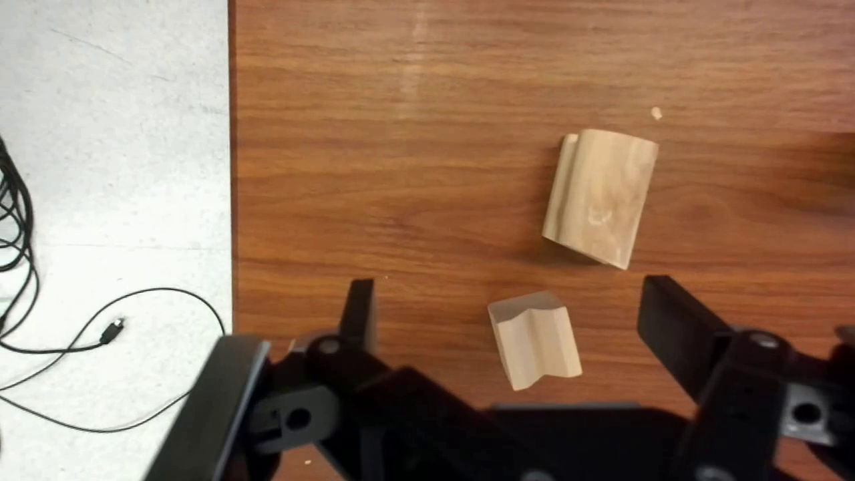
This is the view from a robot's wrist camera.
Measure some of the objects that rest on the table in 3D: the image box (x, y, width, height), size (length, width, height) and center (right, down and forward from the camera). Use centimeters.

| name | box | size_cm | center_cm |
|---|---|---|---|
| small wooden block | [542, 130, 116, 139] | [4.9, 3.1, 3.3] | [6.8, -1.9, 20.4] |
| small wooden block | [488, 291, 94, 99] | [3.3, 3.0, 3.2] | [4.4, 4.1, 21.2] |

